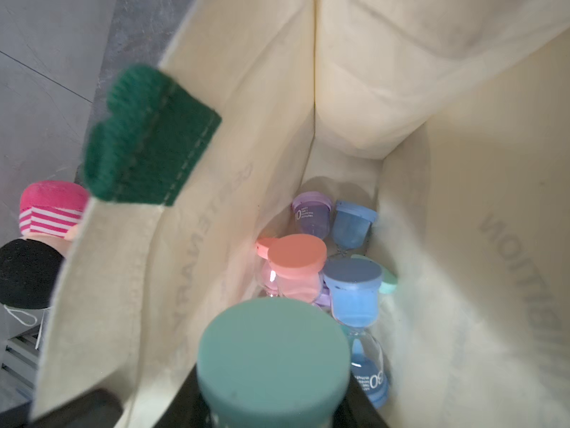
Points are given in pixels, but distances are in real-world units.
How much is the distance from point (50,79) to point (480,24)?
Looks like 59.9 centimetres.
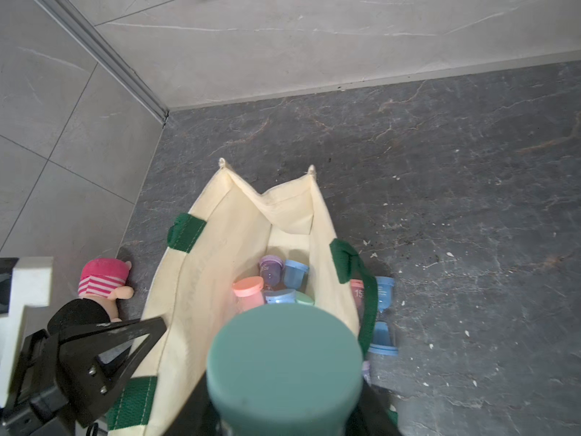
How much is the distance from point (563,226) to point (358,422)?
Looks like 48.3 centimetres.
